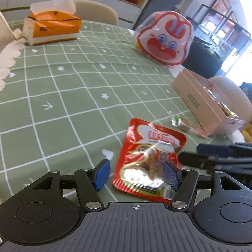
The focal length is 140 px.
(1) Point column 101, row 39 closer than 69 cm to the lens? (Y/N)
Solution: Y.
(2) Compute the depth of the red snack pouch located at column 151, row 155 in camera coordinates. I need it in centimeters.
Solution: Somewhere near 18.7 cm.
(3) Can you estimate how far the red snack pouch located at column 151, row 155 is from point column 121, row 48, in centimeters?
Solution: Somewhere around 40.5 cm.
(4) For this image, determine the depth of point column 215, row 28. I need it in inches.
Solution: Roughly 88.8 in from the viewpoint.
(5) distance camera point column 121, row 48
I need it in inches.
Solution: It's roughly 17.7 in from the lens.
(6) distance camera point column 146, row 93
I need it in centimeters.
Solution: Roughly 31.3 cm.
